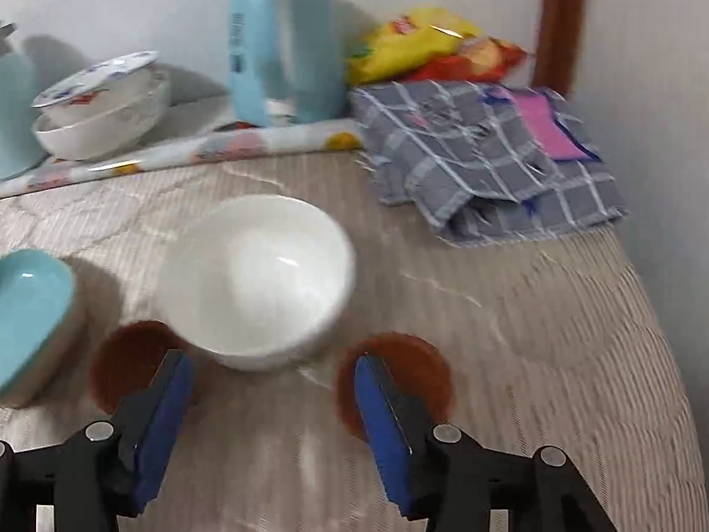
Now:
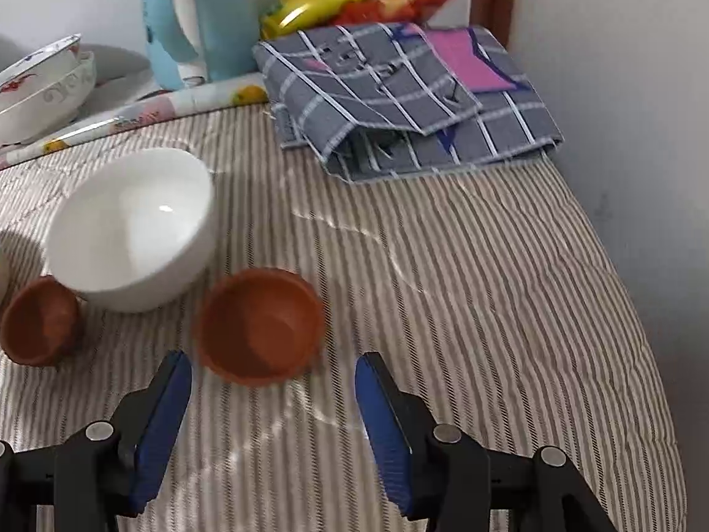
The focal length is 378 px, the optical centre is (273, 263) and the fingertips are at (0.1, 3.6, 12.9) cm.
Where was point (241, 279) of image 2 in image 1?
[373, 343]
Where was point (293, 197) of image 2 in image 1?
[398, 256]
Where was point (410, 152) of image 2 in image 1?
[500, 217]
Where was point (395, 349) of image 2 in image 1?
[500, 411]
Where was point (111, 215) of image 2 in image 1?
[228, 264]
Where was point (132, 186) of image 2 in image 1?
[251, 234]
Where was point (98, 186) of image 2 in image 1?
[211, 229]
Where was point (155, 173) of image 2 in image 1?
[276, 223]
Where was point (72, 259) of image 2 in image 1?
[186, 307]
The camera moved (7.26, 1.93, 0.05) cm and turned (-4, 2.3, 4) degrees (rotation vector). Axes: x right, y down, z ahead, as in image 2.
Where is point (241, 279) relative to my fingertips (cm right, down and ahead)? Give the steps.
In image 1: (373, 343)
Lens distortion: small
Without the rotation = (373, 343) rotated by (4, -2.3, -4) degrees = (360, 309)
Shift in x = 360 - 241 = 119 px
Pixels from centre = 360 - 273 = 87 px
Depth = (focal length * move right - pixels from centre * move ahead) / shift = (378 * 7.26 - 87 * 0.05) / 119 = (2744.28 - 4.35) / 119 = 2739.93 / 119 = 23.0 cm
Right of the camera = (x - centre x) * depth / focal length = (241 - 273) * 23.0 / 378 = -1.9 cm
Down from the camera = (y - centre y) * depth / focal length = (279 - 263) * 23.0 / 378 = 1.0 cm
From the fingertips = (right, down, depth) - fingertips = (-1.9, 1.0, 23.0) - (0.1, 3.6, 12.9) = (-2.0, -2.6, 10.1) cm
Would closing now pinch that exact spot? no
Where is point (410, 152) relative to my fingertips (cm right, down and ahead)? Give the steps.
In image 1: (500, 217)
Lens distortion: too large to triangulate
Depth by eye: about 29.8 cm
Right of the camera: about 11.7 cm
Down from the camera: about -9.5 cm
From the fingertips = (right, down, depth) - fingertips = (11.7, -9.5, 29.8) - (0.1, 3.6, 12.9) = (11.6, -13.1, 16.9) cm
Would closing now pinch that exact spot? no
